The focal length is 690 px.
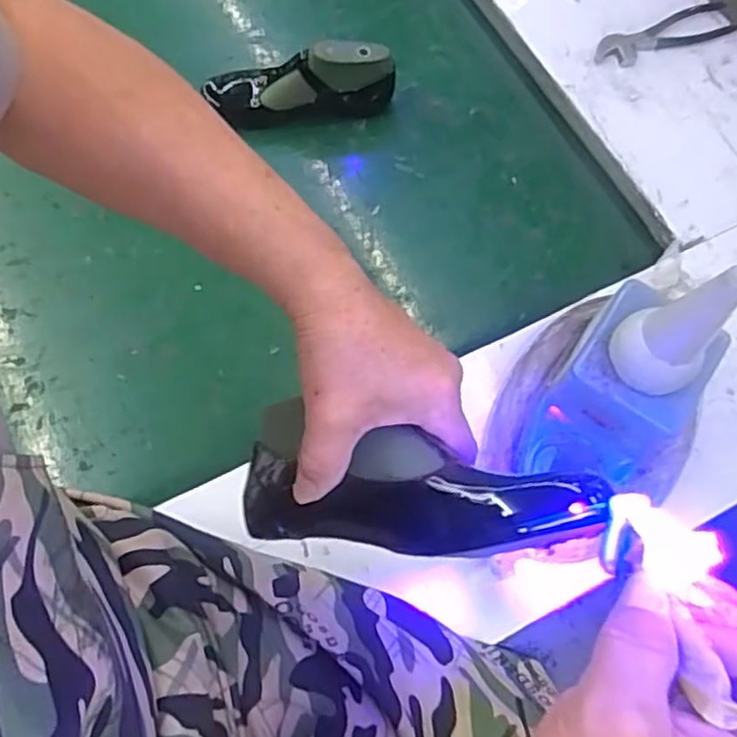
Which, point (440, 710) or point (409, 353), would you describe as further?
point (440, 710)

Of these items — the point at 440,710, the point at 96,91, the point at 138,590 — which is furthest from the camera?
the point at 440,710

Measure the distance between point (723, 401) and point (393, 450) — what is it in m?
0.478

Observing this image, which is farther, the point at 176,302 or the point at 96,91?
the point at 176,302

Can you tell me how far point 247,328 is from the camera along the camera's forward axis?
0.771 metres

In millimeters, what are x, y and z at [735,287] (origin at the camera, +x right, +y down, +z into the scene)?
(236, -53, 449)

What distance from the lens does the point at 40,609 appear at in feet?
0.855

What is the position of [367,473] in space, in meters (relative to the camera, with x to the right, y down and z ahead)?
(-0.001, 0.055, 0.366)

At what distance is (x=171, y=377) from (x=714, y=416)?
1.844ft

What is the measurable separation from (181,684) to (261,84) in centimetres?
69.3

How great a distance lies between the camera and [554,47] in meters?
0.866

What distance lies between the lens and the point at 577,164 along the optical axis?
0.846 metres

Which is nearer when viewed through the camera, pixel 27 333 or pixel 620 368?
pixel 620 368

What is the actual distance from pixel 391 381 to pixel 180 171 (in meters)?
0.151

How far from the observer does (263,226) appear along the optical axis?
353mm

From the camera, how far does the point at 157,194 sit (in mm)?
349

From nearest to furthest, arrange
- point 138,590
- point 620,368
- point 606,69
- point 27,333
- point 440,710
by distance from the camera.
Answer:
1. point 138,590
2. point 440,710
3. point 620,368
4. point 27,333
5. point 606,69

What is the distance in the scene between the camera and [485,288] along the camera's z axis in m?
0.800

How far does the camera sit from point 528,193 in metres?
0.844

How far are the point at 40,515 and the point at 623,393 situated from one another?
1.477ft

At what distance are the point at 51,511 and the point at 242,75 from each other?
71.9 centimetres

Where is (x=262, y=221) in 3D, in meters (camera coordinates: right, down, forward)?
(-0.055, -0.076, 0.353)

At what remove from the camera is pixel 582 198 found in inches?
32.60
